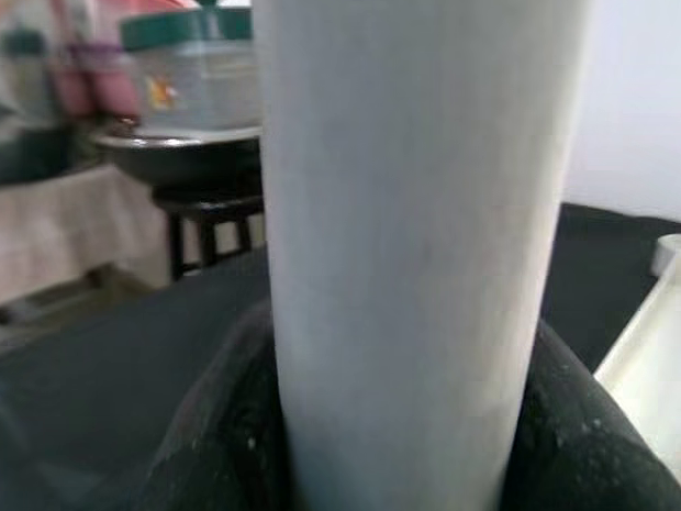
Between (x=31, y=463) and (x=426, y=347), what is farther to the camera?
(x=31, y=463)

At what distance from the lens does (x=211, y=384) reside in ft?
0.212

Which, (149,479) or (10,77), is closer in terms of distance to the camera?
(149,479)

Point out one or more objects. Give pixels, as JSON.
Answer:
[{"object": "leg", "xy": [244, 233]}]

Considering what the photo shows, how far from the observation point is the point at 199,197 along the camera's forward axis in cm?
76.9

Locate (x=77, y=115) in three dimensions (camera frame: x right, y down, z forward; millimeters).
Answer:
(-506, -269, 854)

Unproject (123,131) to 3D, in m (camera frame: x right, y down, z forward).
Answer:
(-0.376, -0.215, 0.770)

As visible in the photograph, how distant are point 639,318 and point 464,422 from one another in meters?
0.338

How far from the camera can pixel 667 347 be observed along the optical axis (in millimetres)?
310

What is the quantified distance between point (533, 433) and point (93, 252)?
1004 millimetres

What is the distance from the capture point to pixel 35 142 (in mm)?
812

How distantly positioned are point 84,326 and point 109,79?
0.691 meters

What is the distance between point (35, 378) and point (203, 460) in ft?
1.044

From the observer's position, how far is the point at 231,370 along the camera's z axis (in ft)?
0.214

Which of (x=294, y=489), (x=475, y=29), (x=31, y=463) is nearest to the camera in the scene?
(x=475, y=29)

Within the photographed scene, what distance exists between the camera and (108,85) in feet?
2.843

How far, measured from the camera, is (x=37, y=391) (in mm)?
292

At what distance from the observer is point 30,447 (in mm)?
253
